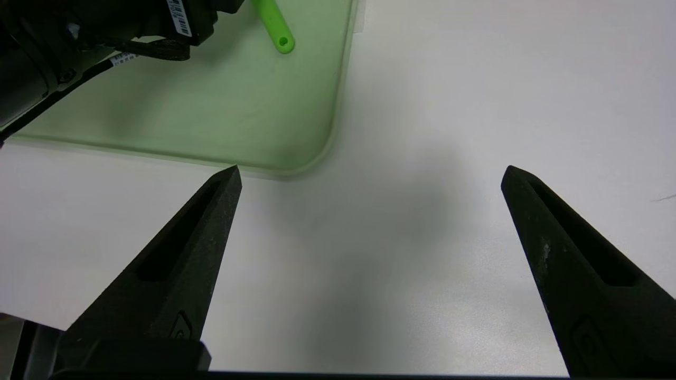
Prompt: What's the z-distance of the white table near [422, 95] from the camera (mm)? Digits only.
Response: 228

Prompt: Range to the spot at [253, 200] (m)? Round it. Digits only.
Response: 0.24

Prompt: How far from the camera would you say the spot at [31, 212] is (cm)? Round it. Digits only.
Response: 28

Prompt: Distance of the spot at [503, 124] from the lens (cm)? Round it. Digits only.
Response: 21

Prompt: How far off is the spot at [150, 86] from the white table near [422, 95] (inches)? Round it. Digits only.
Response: 8

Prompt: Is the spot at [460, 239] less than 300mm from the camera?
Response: Yes

